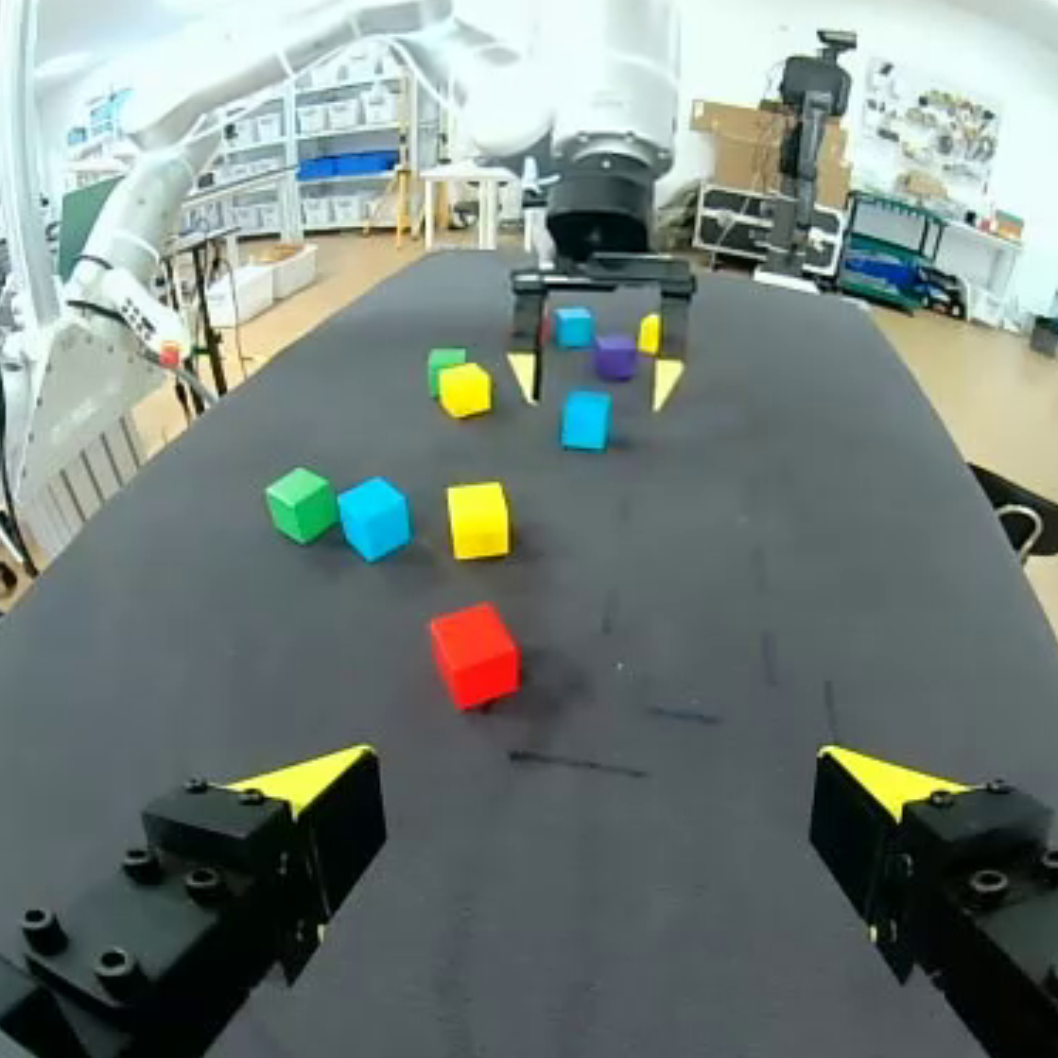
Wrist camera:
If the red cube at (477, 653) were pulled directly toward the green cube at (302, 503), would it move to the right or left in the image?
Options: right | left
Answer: left
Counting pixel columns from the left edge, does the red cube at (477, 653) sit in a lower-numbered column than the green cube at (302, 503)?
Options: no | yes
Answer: no
